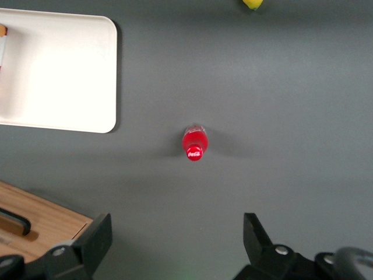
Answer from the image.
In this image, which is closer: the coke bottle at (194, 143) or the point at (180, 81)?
The coke bottle at (194, 143)
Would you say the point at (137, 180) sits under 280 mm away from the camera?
No
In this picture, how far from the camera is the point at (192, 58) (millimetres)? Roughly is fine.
~519 mm
